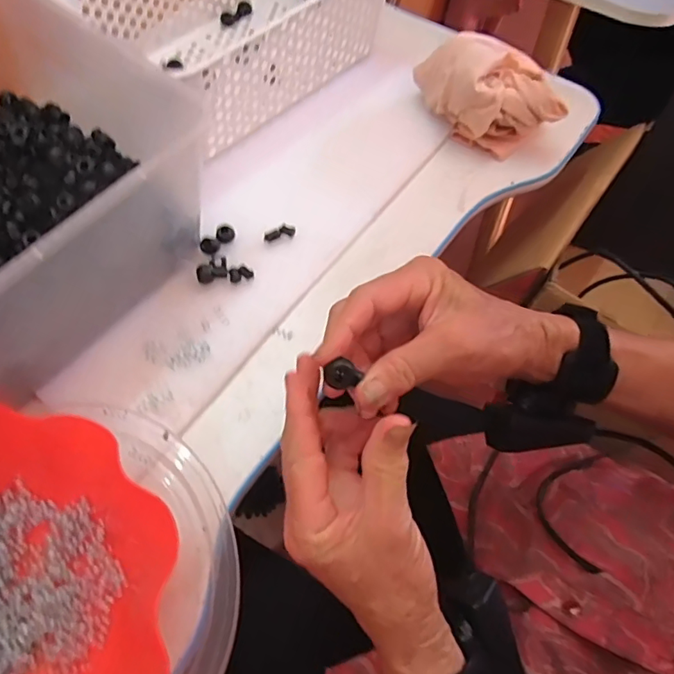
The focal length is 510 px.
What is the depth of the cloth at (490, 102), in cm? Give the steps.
Endpoints: (442, 43), (533, 134)
True size ≈ 12.5 cm
Apparent size = √((533 − 442)² + (134 − 43)²) = 129 px
Distance = focal length × true size ÷ apparent size = 510 × 12.5 ÷ 129 = 49.4 cm
